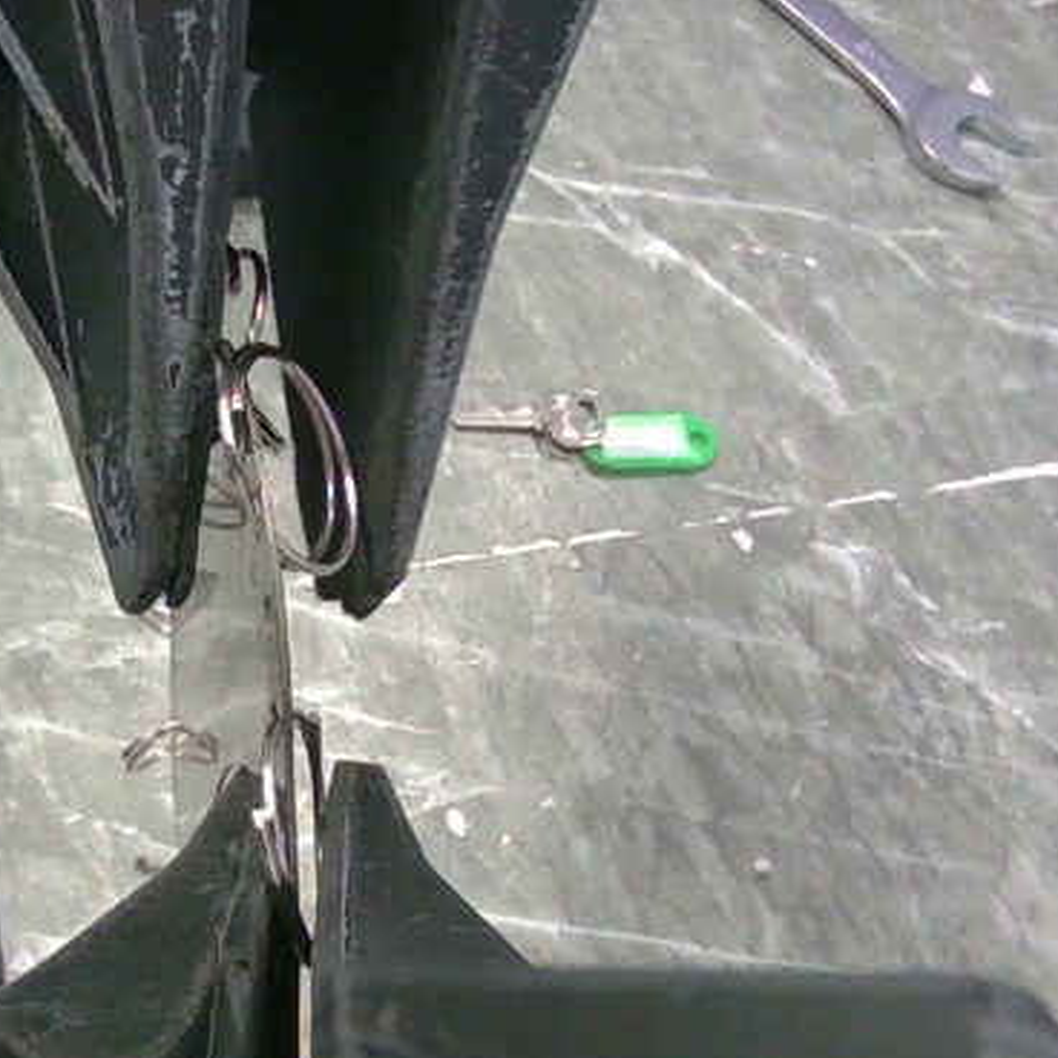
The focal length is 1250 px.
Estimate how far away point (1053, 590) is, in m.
0.430
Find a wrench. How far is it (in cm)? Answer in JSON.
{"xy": [941, 116], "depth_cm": 50.5}
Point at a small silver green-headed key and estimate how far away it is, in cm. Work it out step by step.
Position in the image: (628, 441)
Edges: (489, 411), (714, 456)
Apparent size = √((714 - 489)² + (456 - 411)²) = 229 px
True size ≈ 7.9 cm
Depth = focal length · true size / apparent size = 1250 · 7.9 / 229 = 43.1 cm
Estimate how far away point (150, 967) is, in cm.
8.5
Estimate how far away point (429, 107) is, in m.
0.116
